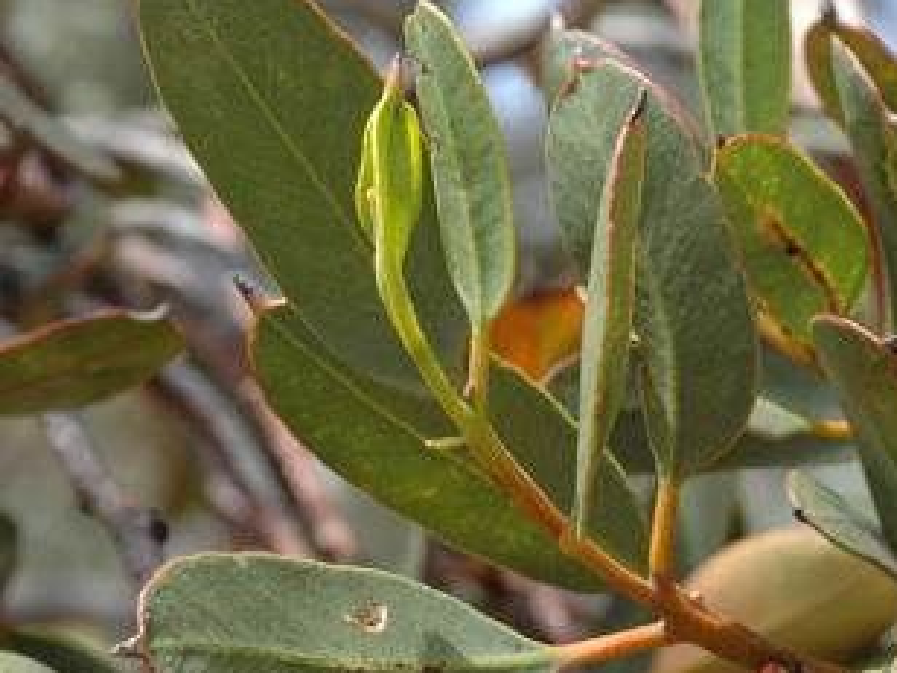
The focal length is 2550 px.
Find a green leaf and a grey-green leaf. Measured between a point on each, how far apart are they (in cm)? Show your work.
Green leaf: at (283, 138), depth ~ 36.4 cm
Grey-green leaf: at (607, 307), depth ~ 33.7 cm
Gap in the image plane ~ 5.3 cm
Depth gap = 36.4 - 33.7 = 2.7 cm
Distance = sqrt(gap in the image plane**2 + depth gap**2) = sqrt(5.3**2 + 2.7**2) = 5.9 cm
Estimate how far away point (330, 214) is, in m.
0.37
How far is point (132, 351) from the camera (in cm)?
44.2
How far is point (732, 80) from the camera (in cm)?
42.5
